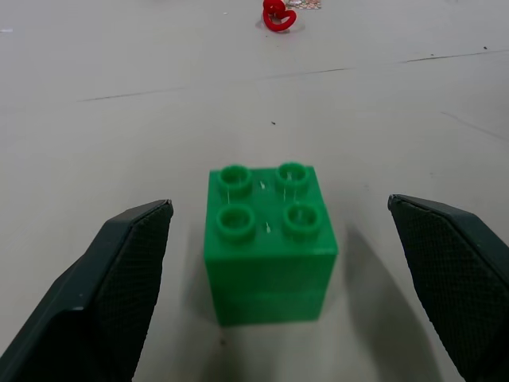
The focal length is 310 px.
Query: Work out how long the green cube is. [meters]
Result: Probably 0.048m.
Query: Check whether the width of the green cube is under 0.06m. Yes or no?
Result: Yes.
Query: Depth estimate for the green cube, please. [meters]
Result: Depth: 0.078m.
